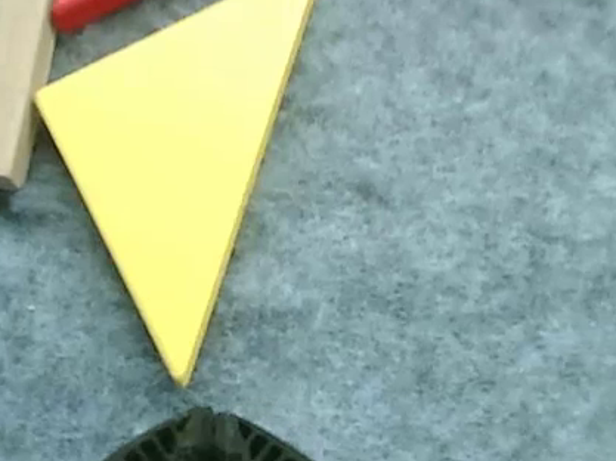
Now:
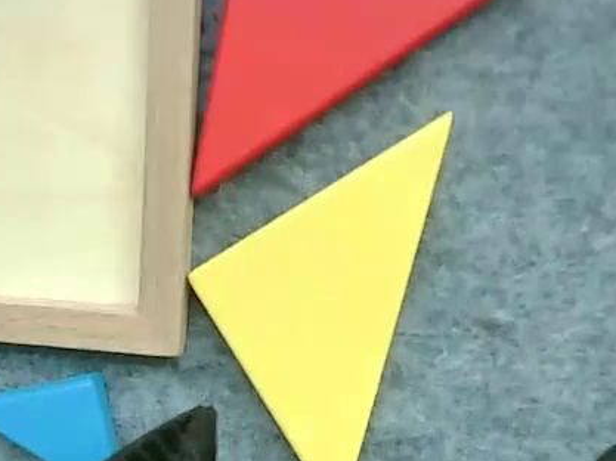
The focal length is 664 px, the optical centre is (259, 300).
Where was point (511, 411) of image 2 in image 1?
[390, 287]
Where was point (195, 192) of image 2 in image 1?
[57, 18]
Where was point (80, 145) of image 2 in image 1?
out of view
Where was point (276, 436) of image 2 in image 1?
[118, 305]
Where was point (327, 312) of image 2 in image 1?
[184, 137]
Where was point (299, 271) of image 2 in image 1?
[157, 92]
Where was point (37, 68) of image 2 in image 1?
out of view
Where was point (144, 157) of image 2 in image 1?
out of view
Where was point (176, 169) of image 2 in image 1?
out of view
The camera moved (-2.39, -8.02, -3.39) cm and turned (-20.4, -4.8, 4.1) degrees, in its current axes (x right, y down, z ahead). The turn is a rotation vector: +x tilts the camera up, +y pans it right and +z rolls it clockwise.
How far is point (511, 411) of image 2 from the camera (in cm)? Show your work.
Same point in image 1: (390, 287)
Lens distortion: small
Without the rotation = (390, 287) rotated by (20.4, 4.8, -4.1) degrees = (452, 22)
Parallax in y = 22 − 411 = -389 px
Pixels from centre = 22 − 300 = -278 px
Depth = (focal length × move down − pixels from centre × move ahead) / parallax = (664 × (-8.02) − (-278) × (-3.39)) / (-389) = (-5325.28 − 942.42) / (-389) = -6267.7 / (-389) = 16.1 cm
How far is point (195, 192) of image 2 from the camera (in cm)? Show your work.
Same point in image 1: (57, 18)
Lens distortion: small
Without the rotation = (57, 18) rotated by (20.4, 4.8, -4.1) degrees = (40, -295)
Parallax in y = -295 − 192 = -487 px
Pixels from centre = -295 − 300 = -595 px
Depth = (focal length × move down − pixels from centre × move ahead) / parallax = (664 × (-8.02) − (-595) × (-3.39)) / (-487) = (-5325.28 − 2017.05) / (-487) = -7342.33 / (-487) = 15.1 cm
